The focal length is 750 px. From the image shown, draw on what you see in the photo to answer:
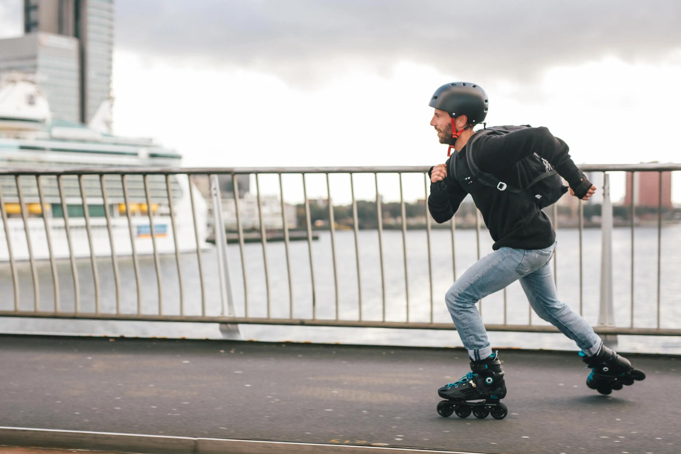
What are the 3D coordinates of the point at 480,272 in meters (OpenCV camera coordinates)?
(0.64, 0.21, 3.47)

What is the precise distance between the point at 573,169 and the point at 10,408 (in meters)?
2.95

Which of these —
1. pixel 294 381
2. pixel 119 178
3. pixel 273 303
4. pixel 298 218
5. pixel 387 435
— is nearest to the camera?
pixel 387 435

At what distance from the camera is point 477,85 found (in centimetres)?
356

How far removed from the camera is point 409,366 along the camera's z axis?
15.6 feet

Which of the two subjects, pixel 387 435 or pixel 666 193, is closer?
pixel 387 435

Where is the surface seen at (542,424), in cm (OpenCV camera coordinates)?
(91, 89, 340)

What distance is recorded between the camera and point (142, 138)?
5806 centimetres

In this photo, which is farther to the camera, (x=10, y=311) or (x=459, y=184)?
(x=10, y=311)

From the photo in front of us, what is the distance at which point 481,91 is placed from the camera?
3.49 meters

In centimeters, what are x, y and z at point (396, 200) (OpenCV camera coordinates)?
(40, -19, 532)

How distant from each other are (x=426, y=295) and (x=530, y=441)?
34.4 metres

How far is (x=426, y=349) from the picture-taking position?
5.22 meters

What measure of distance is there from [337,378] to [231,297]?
4.84 ft

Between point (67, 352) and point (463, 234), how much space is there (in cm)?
296

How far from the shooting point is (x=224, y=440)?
3.05 m

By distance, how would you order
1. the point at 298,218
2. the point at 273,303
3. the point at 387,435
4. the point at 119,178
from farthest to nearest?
1. the point at 119,178
2. the point at 273,303
3. the point at 298,218
4. the point at 387,435

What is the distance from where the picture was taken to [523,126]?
11.3 ft

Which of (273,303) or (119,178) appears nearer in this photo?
(273,303)

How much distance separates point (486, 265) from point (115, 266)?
3.37m

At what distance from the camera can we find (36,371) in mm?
4621

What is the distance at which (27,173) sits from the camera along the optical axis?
570 cm

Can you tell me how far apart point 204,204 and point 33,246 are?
171 ft
